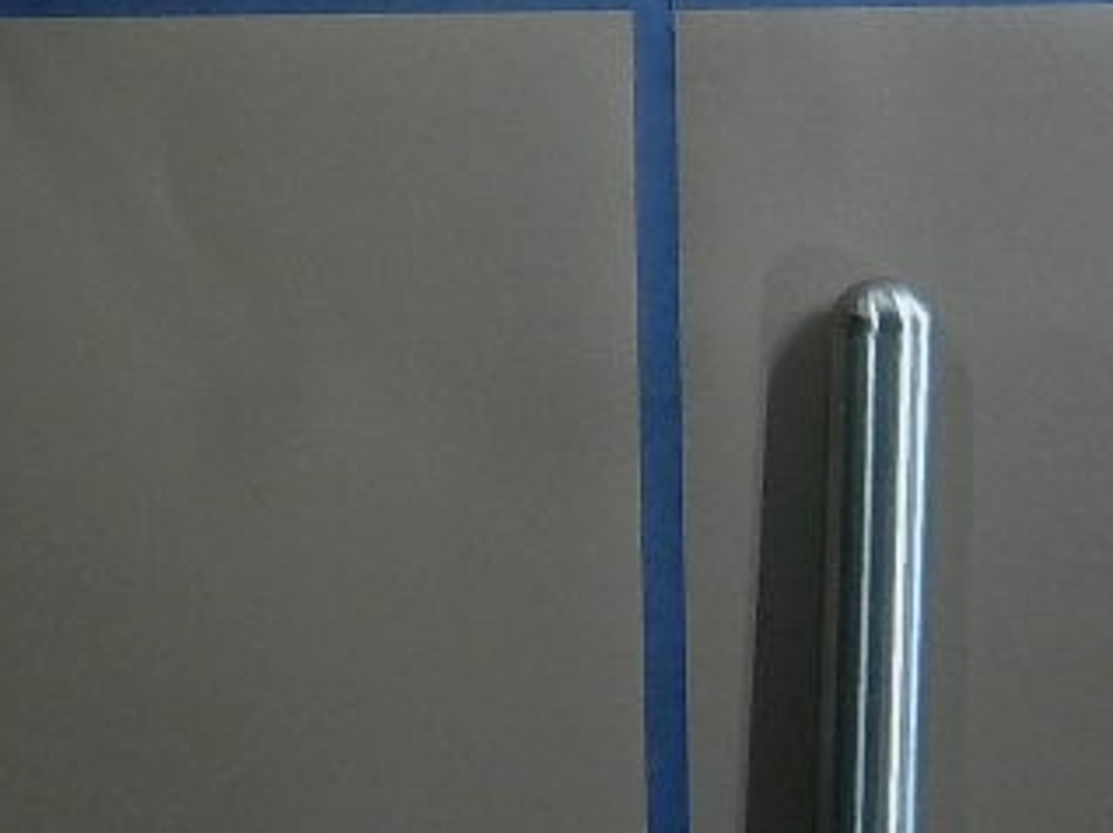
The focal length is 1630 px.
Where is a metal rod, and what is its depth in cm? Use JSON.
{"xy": [880, 393], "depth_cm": 36.0}
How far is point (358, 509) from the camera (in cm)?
37.2
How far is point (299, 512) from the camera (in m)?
0.372
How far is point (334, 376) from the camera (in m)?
0.372
